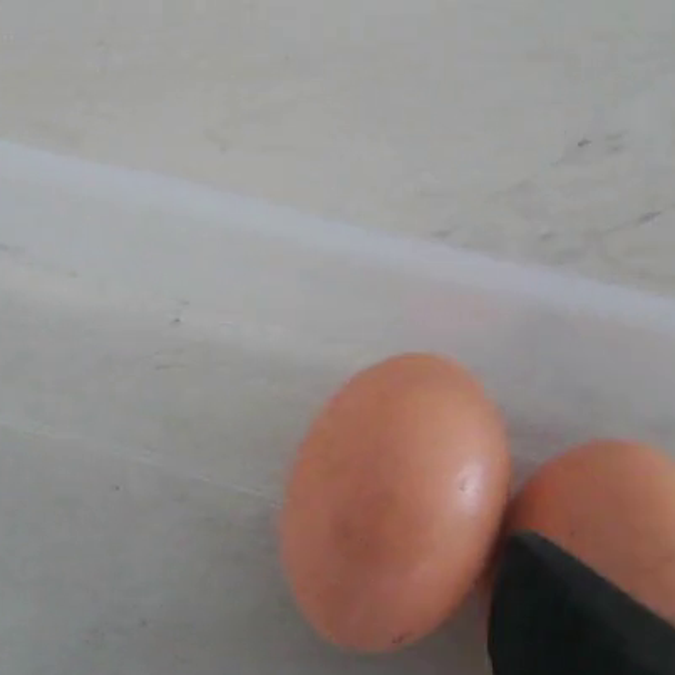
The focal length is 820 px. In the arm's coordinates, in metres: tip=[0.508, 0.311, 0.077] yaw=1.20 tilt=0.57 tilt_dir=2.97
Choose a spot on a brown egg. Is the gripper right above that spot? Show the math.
Brown egg: pixel (397, 486)
Going straight down, the gripper lands at: (271, 570)
Offset right in the picture ~ 0.026 m
Offset up in the picture ~ 0.018 m
Picture right, in the arm's axes = (cos(yaw), sin(yaw)) = (cos(1.20), sin(1.20)) = (0.362, 0.932)
Picture up, in the arm's axes = (-sin(yaw), cos(yaw)) = (-0.932, 0.362)
Move = offset right * picture right + offset up * picture up = 0.026 * (0.362, 0.932) + 0.018 * (-0.932, 0.362) = (-0.007, 0.031) m
Goal = tip + move = (0.508, 0.311) + (-0.007, 0.031) = (0.501, 0.342) m
Length of the move = sqrt((-0.007)**2 + 0.031**2) = 0.032 m
Lined up (within 0.02 m)? 0.032 >= 0.02, so no
